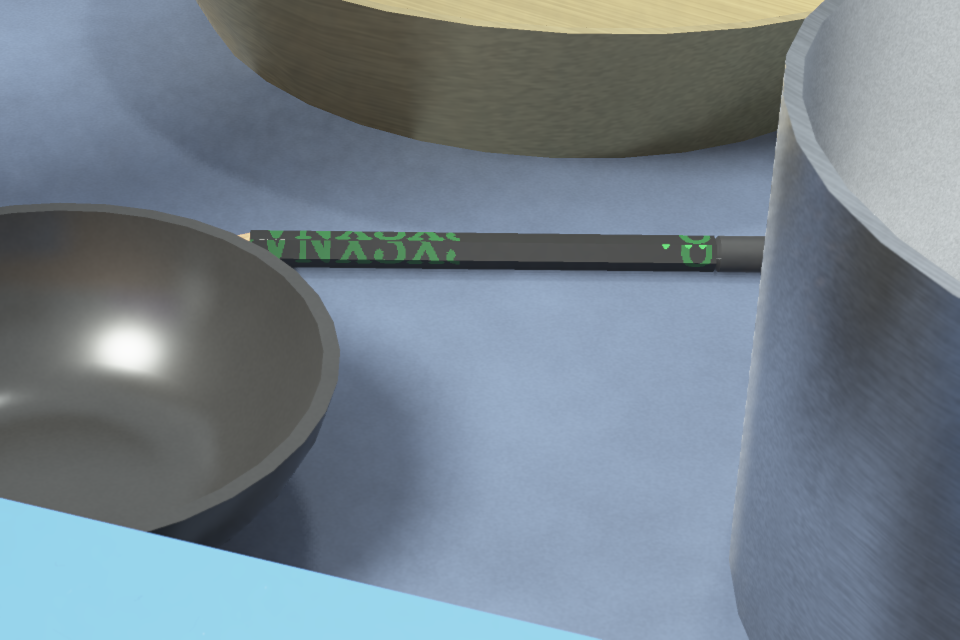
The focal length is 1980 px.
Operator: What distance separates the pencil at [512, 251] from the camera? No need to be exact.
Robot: 44 centimetres
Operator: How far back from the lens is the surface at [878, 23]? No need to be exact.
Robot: 36 centimetres
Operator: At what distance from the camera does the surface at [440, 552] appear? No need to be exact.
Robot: 36 centimetres
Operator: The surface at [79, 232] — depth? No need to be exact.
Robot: 39 centimetres
